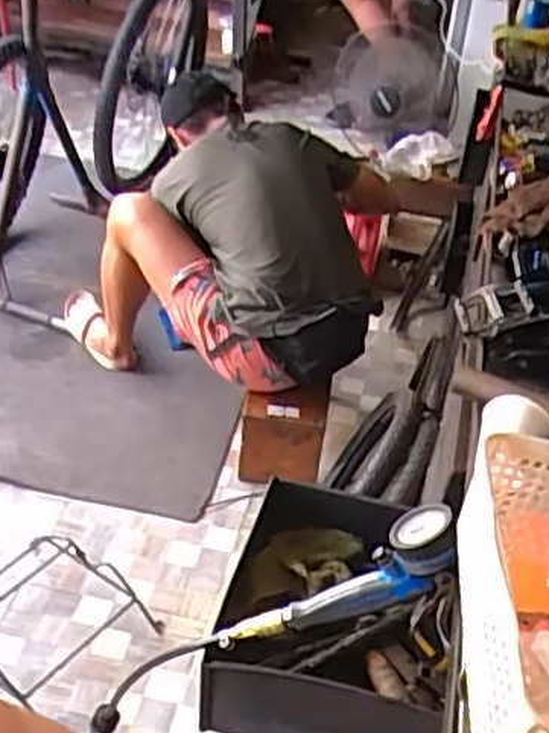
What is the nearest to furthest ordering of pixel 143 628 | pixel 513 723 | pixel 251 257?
1. pixel 513 723
2. pixel 143 628
3. pixel 251 257

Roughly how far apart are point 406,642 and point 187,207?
1211 mm

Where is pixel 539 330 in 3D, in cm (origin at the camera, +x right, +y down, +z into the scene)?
(32.1, -4.2, 106.1)

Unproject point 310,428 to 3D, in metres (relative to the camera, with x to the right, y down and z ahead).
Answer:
(0.082, 0.139, 1.947)

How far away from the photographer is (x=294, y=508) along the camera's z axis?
1.099 metres

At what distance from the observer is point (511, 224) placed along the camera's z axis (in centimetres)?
127.0

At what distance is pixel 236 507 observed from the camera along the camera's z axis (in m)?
2.011

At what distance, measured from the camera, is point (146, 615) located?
174.2cm

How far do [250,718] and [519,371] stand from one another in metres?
0.514

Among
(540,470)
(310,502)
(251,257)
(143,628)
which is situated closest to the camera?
(540,470)

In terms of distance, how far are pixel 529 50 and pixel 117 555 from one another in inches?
56.51

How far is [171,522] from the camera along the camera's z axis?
1.972m

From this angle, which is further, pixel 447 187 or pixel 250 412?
pixel 447 187

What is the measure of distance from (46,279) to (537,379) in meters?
1.878

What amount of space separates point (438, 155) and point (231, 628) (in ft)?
6.448

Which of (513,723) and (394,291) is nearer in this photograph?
(513,723)

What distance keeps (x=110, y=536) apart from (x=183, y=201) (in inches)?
29.26

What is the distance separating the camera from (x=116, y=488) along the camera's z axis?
203.8 centimetres

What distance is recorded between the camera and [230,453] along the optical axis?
2103 millimetres

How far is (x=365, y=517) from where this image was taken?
3.631 ft

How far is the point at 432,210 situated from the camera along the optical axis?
2.515 meters

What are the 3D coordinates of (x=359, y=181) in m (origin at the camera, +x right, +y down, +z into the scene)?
(0.205, -0.435, 2.145)

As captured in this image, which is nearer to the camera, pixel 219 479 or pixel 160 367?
pixel 219 479
